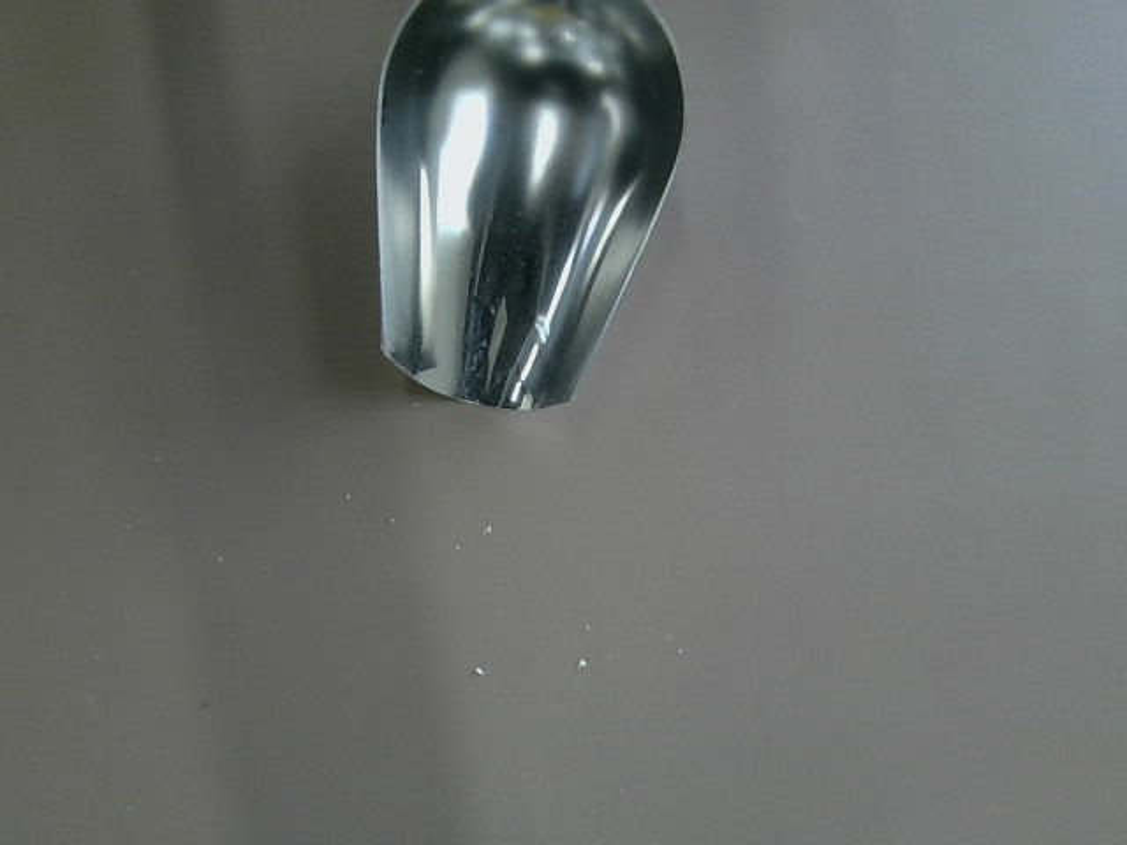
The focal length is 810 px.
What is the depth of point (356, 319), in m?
0.30
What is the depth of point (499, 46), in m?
0.26
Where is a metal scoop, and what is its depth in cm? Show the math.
Location: (534, 113)
Opposite edges: (379, 205), (659, 205)
Span in the image = 659 - 379 = 280 px
Physical span ≈ 9.3 cm
Distance = focal length · physical span / span in the image = 810 · 9.3 / 280 = 26.9 cm
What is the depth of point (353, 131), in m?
0.29
